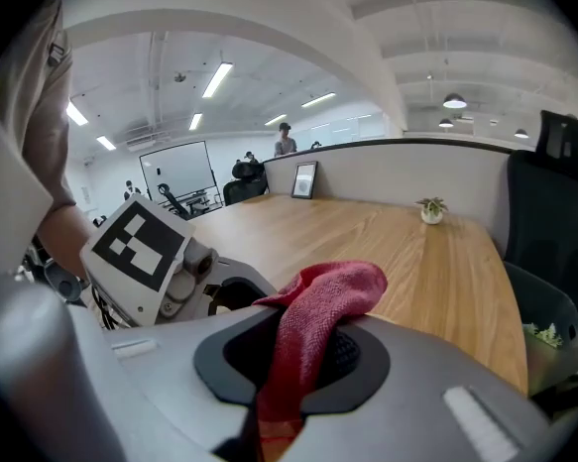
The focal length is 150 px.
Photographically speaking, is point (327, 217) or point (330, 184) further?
point (330, 184)

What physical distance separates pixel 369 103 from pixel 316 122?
1901mm

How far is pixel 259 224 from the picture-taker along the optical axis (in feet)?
1.844

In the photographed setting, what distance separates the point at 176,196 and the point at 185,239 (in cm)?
291.1

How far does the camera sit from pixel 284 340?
0.078 metres

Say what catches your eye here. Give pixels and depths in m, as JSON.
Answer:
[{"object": "pink cloth", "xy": [314, 309], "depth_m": 0.080}]

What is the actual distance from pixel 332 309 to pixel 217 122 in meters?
6.512

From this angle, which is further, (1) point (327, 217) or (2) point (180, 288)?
(1) point (327, 217)

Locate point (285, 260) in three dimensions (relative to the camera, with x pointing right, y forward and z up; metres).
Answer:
(-0.009, 0.326, -0.065)

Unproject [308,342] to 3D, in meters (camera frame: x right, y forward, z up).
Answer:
(0.010, 0.072, -0.063)

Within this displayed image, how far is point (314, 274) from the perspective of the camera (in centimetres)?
10.3

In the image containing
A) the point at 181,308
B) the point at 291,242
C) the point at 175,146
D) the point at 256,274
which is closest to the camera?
the point at 181,308

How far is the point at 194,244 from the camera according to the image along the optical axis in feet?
0.400

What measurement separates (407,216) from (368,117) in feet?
16.520

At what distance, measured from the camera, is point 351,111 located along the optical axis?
3.659 meters

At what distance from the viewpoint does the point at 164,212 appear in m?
0.110

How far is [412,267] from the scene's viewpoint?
219 mm

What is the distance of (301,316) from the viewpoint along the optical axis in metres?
0.080
